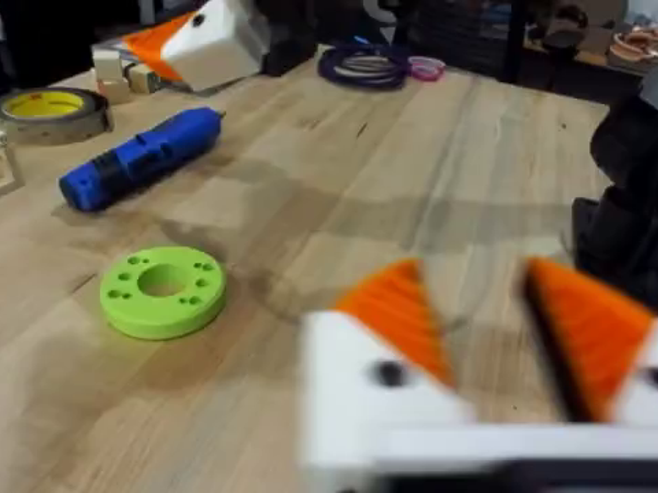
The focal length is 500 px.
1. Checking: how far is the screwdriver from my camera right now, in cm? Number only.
48.3
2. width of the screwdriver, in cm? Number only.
4.7
